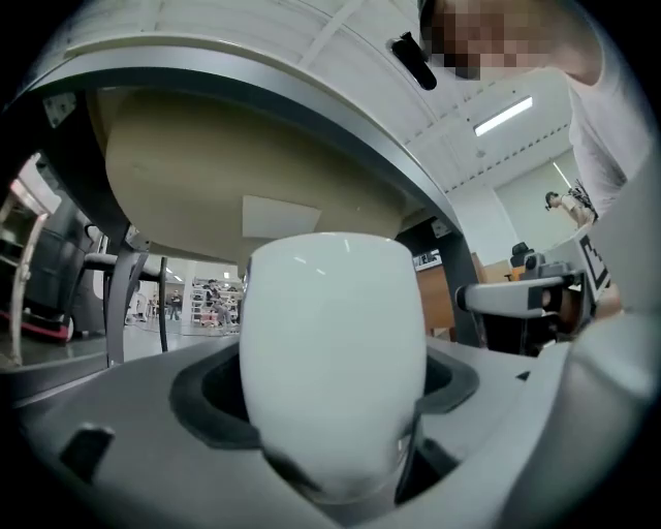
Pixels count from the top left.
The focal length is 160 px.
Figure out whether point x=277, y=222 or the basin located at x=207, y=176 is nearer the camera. the basin located at x=207, y=176
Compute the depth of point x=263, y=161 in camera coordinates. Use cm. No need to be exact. about 12 cm
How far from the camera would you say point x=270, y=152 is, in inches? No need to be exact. about 5 in
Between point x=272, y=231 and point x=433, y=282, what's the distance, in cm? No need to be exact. about 93 cm
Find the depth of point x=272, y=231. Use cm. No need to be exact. about 17 cm
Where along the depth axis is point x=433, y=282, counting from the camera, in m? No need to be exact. about 0.81 m
